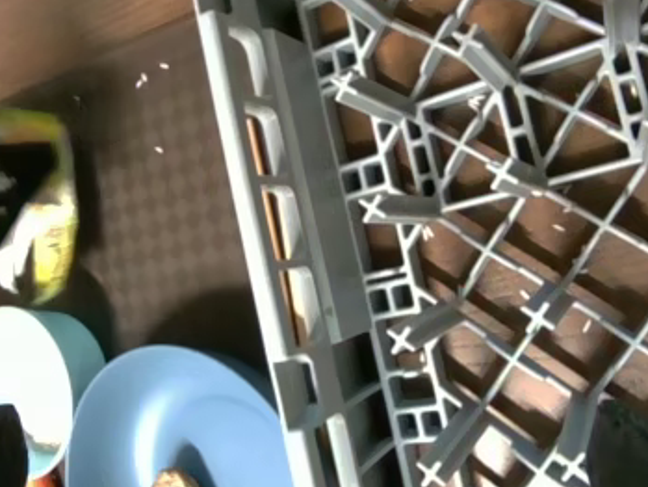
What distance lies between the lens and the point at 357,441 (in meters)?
0.297

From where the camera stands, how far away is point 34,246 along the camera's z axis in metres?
0.457

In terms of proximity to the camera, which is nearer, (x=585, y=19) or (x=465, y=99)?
(x=585, y=19)

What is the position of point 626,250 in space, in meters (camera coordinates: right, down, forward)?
(0.140, 0.003, 0.280)

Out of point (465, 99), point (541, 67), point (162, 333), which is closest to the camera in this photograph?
point (541, 67)

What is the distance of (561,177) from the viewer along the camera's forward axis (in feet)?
0.920

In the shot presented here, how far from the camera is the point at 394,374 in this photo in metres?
0.322

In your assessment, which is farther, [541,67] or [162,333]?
[162,333]

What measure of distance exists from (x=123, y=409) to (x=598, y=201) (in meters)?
0.308

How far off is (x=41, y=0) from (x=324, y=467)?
0.408m

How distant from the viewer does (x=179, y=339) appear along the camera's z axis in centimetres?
40.4

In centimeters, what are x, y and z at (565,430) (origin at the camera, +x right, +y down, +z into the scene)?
(10.4, 8.1, 26.3)

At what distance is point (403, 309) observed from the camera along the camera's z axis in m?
0.319

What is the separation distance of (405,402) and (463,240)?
91 mm

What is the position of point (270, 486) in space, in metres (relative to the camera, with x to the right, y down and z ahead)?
(-0.033, 0.149, 0.371)

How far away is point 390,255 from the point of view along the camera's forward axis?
331 mm

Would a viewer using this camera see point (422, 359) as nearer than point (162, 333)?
Yes

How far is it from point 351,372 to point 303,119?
0.434 ft

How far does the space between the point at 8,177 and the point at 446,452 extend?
0.969 feet

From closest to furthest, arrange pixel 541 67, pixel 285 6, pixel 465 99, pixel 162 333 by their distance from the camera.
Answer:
pixel 541 67 → pixel 465 99 → pixel 285 6 → pixel 162 333

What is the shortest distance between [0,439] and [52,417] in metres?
0.402

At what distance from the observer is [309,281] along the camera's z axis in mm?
284

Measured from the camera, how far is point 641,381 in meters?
0.282
